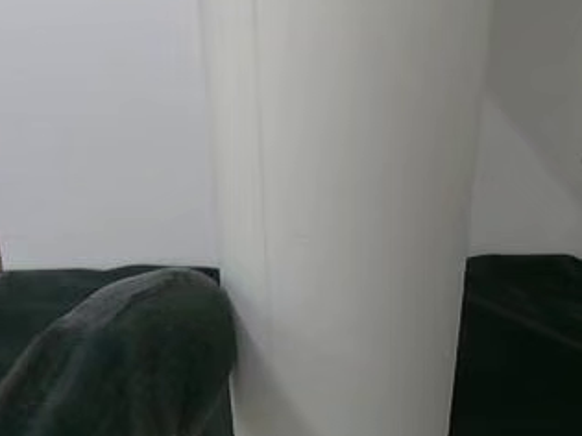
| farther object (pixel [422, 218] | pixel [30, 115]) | pixel [30, 115] |
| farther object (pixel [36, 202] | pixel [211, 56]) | pixel [36, 202] |
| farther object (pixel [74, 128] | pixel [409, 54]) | pixel [74, 128] |
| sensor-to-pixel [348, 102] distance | 84 mm |
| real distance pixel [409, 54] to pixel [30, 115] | 548 mm |
